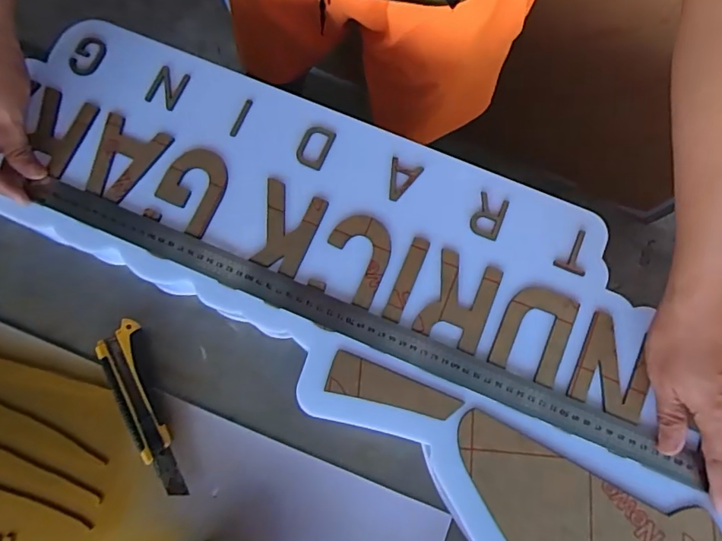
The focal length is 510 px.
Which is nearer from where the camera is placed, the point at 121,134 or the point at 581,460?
the point at 581,460

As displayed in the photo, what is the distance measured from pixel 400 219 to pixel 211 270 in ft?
0.589

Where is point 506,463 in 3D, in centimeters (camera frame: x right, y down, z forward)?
(12.2, 16.1, 42.4)

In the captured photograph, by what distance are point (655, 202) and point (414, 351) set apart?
832mm

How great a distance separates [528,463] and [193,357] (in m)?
0.326

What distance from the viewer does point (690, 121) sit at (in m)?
0.346

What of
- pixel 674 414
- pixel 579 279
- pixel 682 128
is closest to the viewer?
pixel 682 128

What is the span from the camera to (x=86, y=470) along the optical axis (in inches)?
19.36

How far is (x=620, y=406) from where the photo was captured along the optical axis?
0.436 m

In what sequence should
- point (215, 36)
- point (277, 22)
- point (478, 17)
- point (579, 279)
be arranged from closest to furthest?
1. point (579, 279)
2. point (478, 17)
3. point (277, 22)
4. point (215, 36)

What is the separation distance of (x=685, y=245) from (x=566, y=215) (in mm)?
113

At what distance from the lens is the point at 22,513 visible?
47.4cm

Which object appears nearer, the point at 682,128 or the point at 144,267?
the point at 682,128

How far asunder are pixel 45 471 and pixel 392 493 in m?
0.338

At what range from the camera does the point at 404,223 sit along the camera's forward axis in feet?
1.553

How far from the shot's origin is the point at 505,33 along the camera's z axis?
609mm

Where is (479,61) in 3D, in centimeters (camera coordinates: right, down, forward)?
(15.1, -26.4, 64.1)

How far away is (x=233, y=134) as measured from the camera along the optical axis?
0.492 m

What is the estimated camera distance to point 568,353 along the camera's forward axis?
0.447m

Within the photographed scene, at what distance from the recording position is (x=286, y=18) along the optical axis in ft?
2.140

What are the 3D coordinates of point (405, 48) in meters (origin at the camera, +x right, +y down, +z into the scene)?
(0.054, -0.269, 0.611)

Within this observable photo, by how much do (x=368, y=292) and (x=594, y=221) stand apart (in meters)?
0.221

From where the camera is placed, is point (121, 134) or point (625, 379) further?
point (121, 134)
